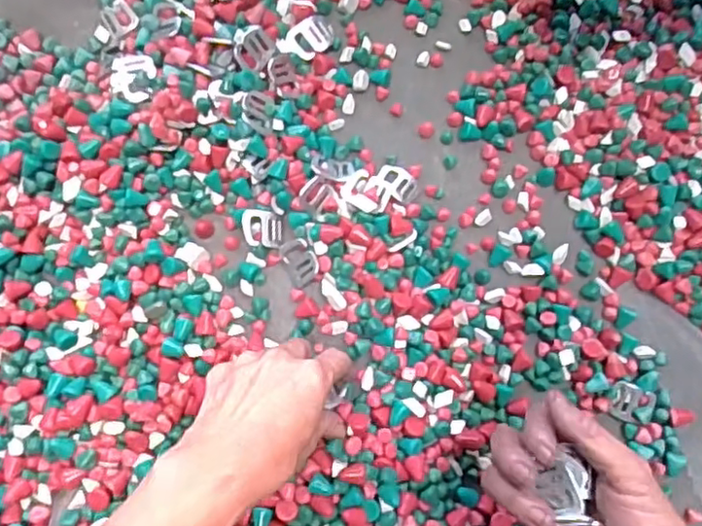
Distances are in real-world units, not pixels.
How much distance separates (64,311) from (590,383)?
365mm

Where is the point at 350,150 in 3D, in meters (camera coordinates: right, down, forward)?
(0.000, -0.084, 0.489)

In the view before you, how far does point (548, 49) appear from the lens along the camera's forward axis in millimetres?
503

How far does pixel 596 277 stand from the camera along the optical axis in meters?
0.477

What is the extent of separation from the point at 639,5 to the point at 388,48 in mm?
200

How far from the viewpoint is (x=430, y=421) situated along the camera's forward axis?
1.453 ft

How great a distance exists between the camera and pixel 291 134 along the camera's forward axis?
0.486m

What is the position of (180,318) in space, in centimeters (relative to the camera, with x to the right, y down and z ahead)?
(-11.8, 3.8, 45.4)

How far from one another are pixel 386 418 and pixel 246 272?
0.459ft

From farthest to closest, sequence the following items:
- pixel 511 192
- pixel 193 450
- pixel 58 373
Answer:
1. pixel 511 192
2. pixel 58 373
3. pixel 193 450

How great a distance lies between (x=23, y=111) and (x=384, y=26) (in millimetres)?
280

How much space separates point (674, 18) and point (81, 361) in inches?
19.93

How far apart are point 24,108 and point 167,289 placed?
0.177 meters

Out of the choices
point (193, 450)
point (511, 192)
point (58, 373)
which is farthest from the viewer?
point (511, 192)

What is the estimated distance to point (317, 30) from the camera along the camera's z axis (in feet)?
1.656

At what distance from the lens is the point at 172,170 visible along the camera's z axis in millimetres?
481

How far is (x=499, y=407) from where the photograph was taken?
1.474 feet

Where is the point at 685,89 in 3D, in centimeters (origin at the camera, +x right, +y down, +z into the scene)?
(25.0, -12.9, 49.3)

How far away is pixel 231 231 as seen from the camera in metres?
0.477

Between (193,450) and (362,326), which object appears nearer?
(193,450)

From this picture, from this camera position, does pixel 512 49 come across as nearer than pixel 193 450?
No

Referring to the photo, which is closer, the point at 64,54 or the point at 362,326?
the point at 362,326

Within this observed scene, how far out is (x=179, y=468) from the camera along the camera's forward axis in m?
0.322
